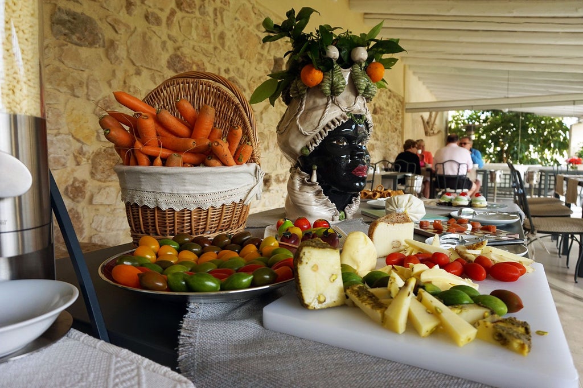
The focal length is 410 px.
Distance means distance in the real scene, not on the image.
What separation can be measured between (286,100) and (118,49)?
62.6 inches

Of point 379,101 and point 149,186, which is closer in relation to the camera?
point 149,186

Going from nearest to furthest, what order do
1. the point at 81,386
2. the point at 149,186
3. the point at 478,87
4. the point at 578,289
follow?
the point at 81,386 → the point at 149,186 → the point at 578,289 → the point at 478,87

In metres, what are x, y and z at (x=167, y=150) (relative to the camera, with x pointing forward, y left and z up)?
(1.15, 0.35, 0.12)

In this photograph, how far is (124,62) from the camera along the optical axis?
103 inches

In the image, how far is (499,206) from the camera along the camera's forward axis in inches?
75.6

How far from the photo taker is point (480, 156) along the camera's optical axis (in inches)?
332

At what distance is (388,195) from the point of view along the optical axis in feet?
6.86

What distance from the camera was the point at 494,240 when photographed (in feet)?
3.53

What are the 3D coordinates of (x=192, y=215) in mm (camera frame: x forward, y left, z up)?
(1062, 259, -58)

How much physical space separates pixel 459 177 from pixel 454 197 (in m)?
4.56

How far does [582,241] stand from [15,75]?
4316mm

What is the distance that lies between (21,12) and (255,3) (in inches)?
151

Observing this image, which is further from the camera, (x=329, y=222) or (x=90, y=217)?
(x=90, y=217)

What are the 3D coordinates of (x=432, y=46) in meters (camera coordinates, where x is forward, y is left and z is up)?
(7.55, -2.63, 2.76)

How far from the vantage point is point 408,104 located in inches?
389

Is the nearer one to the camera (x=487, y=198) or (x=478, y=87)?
(x=487, y=198)

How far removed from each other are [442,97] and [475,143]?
2.49m

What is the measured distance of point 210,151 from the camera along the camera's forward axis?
116 centimetres

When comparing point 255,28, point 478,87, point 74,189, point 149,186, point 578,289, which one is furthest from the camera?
point 478,87

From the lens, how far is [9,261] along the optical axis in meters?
0.52

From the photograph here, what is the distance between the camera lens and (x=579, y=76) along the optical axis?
902 centimetres

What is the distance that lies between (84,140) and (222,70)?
1.52m
